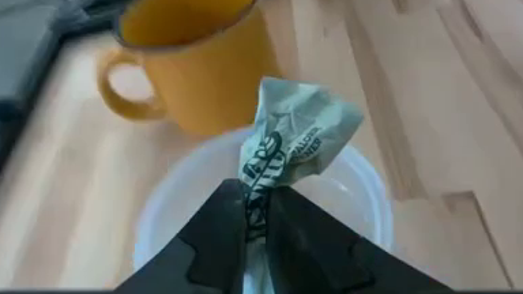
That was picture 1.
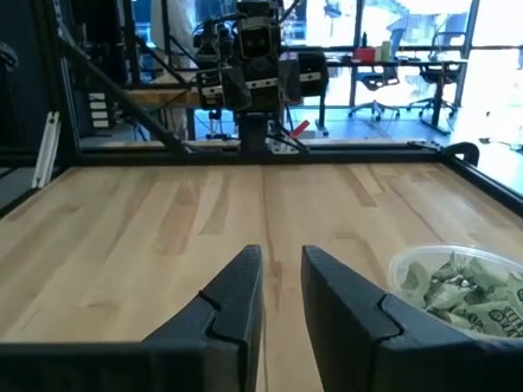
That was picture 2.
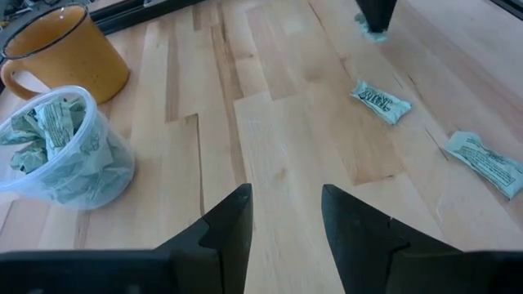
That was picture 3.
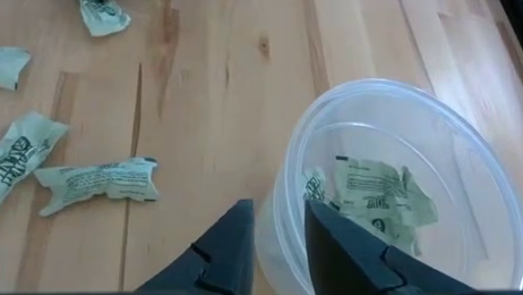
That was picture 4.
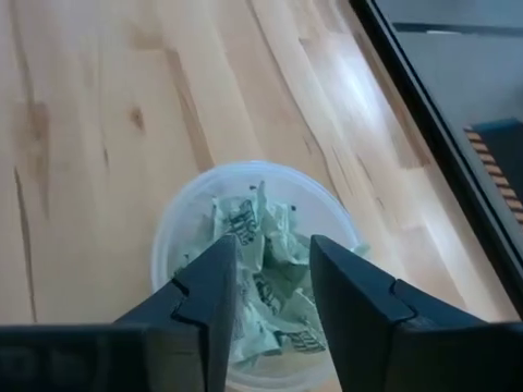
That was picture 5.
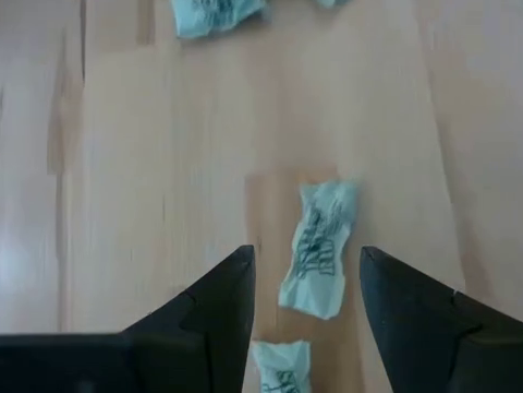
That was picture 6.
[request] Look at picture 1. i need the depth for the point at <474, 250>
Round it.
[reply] ~24 cm.
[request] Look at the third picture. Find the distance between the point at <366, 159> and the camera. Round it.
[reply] ~23 cm.
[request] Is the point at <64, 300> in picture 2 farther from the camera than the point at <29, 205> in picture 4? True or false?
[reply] True.
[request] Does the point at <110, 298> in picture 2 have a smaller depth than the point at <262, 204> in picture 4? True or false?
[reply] False.
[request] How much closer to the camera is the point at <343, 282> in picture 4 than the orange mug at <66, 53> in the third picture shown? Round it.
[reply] 23 cm.
